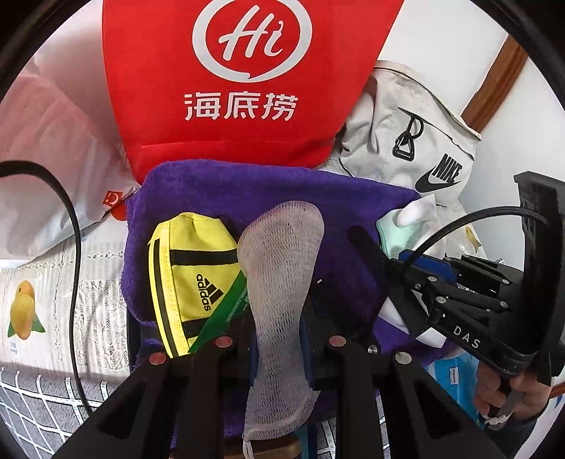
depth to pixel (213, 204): 19.3 centimeters
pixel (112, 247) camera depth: 15.9 centimeters
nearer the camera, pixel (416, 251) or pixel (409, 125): pixel (416, 251)
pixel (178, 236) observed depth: 13.5 centimeters
